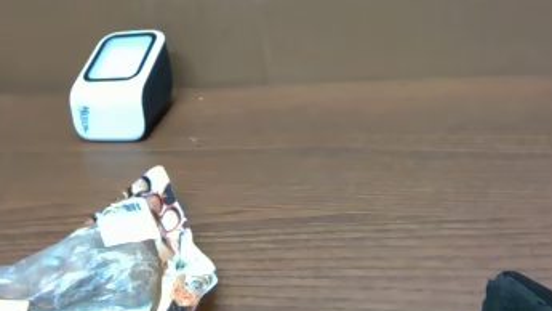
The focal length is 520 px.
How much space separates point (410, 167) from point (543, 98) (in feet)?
0.592

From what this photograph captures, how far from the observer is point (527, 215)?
38.8cm

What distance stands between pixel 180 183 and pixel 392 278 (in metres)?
0.213

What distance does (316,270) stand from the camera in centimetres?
36.6

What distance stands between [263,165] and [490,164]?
0.194 metres

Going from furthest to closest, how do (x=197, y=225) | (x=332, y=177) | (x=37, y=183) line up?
1. (x=37, y=183)
2. (x=332, y=177)
3. (x=197, y=225)

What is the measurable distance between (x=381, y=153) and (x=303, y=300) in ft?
0.607

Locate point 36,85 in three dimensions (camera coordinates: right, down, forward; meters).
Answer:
(-0.356, -0.102, 0.738)

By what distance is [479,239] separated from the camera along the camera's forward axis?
37.3 centimetres

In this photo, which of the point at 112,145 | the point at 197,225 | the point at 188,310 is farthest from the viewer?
the point at 112,145

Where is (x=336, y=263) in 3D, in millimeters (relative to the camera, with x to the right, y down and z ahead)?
(41, 73, 369)

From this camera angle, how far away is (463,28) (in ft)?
1.864

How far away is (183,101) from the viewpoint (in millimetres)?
633

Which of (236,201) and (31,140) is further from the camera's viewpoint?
(31,140)

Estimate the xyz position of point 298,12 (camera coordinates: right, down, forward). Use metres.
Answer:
(0.026, -0.167, 0.596)

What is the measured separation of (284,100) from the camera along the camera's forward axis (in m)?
0.602

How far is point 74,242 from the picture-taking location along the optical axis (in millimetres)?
362

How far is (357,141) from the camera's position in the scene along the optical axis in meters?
0.503

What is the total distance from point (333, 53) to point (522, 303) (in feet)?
1.793

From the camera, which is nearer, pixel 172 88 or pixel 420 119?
pixel 420 119

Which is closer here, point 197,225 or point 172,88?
point 197,225

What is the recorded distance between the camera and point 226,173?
1.586ft

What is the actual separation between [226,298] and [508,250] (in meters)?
0.189
